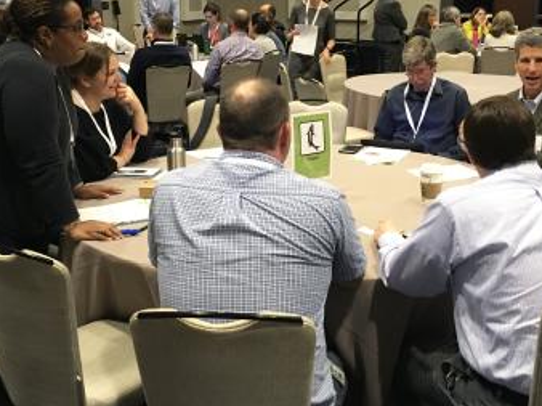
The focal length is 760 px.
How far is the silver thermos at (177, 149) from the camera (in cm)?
301.0
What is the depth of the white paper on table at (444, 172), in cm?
311.5
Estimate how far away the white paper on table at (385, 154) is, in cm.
342.8
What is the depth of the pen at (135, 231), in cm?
235.9
